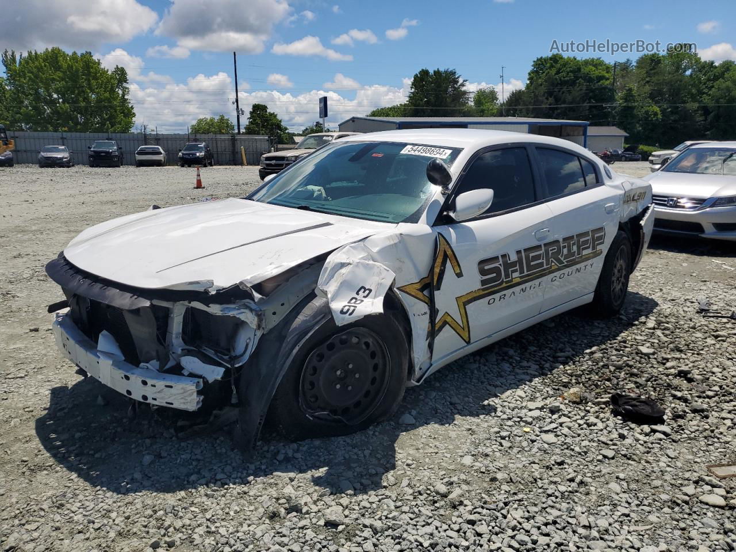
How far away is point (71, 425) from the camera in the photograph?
337cm

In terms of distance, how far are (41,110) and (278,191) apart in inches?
3283

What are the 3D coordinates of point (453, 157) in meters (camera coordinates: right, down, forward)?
(0.58, -0.80, 3.94)

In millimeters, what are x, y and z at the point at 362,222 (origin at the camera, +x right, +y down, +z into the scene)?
(-33, -320, 3533)

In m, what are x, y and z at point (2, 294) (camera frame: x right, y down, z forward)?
(-3.70, 0.18, 5.95)

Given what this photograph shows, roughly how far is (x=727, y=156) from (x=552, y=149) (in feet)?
22.3

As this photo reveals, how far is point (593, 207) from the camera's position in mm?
4750

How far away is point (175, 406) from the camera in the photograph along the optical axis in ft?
9.17

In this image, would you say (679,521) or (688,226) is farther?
(688,226)

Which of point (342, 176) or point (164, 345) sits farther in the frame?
point (342, 176)

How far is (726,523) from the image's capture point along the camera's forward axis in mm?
2648

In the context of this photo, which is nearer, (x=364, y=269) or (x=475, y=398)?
(x=364, y=269)

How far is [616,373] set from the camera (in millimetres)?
4270

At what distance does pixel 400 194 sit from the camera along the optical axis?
12.5 feet

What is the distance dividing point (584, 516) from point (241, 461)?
1.67 m

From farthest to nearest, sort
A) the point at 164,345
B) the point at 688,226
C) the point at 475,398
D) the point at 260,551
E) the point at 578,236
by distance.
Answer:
the point at 688,226 > the point at 578,236 > the point at 475,398 > the point at 164,345 > the point at 260,551

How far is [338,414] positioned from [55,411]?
69.3 inches

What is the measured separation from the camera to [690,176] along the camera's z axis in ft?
31.2

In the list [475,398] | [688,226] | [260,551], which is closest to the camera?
[260,551]

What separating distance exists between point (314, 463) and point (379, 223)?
1.41 metres

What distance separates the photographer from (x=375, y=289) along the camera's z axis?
2.92 metres

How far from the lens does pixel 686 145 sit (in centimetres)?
1076

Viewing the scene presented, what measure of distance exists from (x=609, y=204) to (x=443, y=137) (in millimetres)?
1694
